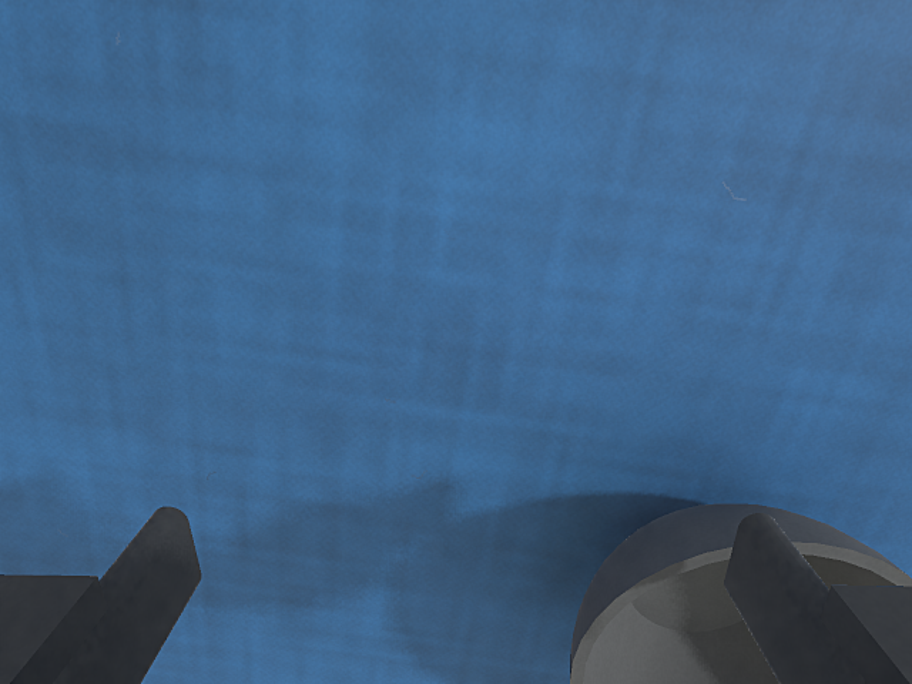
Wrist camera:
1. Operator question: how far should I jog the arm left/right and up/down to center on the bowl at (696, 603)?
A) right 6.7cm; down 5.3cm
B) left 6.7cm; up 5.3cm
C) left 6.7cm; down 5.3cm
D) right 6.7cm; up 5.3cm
A
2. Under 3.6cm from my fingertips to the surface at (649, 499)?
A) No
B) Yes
A
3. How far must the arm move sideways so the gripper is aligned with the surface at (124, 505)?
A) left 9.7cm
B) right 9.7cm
A
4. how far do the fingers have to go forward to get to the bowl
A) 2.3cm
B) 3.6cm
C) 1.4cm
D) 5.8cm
B
